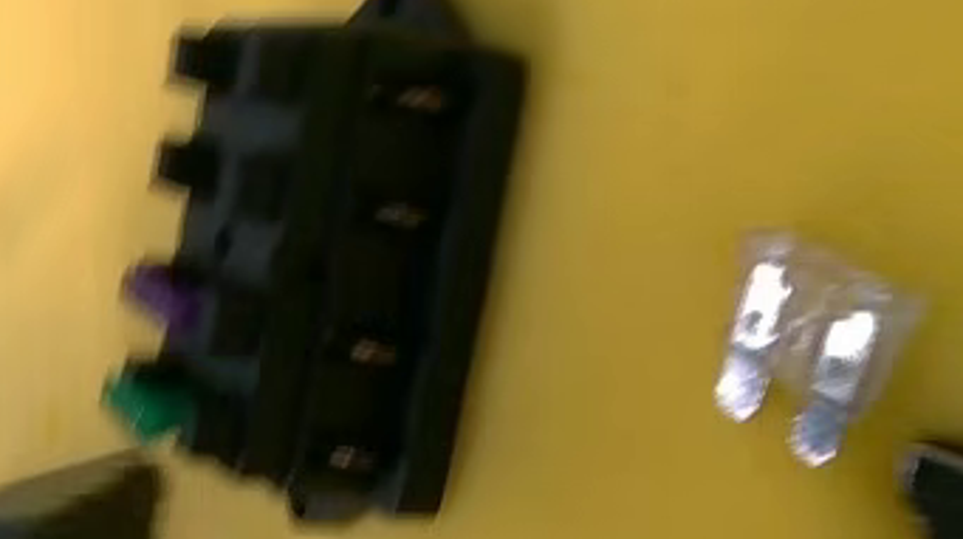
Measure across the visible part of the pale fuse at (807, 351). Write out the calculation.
Physical size: about 1.6 cm
Edge pixels: (736, 314), (876, 388)
Size in the image = sqrt((876 - 736)^2 + (388 - 314)^2) = 158 px
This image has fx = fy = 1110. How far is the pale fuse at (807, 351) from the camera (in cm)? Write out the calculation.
Distance = focal length * physical size / size in the image = 1110 * 1.6 / 158 = 11.2 cm
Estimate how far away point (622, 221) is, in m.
0.130
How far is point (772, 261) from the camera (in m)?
0.108
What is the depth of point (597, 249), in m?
0.134
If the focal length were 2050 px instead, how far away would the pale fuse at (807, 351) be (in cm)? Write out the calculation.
Distance = focal length * physical size / size in the image = 2050 * 1.6 / 158 = 20.8 cm
